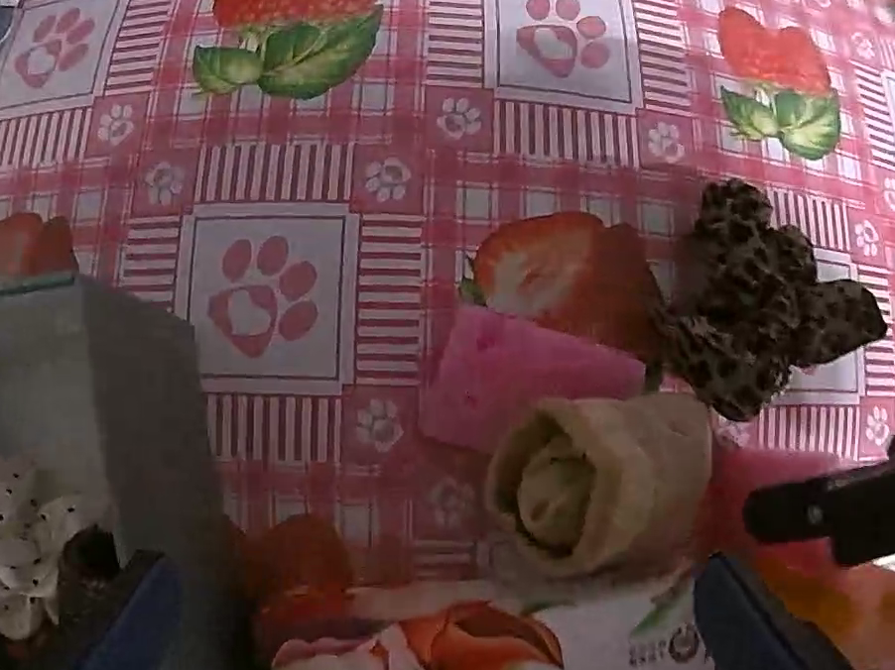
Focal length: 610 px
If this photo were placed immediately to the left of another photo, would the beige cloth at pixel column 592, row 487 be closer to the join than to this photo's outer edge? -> Yes
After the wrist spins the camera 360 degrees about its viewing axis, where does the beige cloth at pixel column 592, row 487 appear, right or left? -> Right
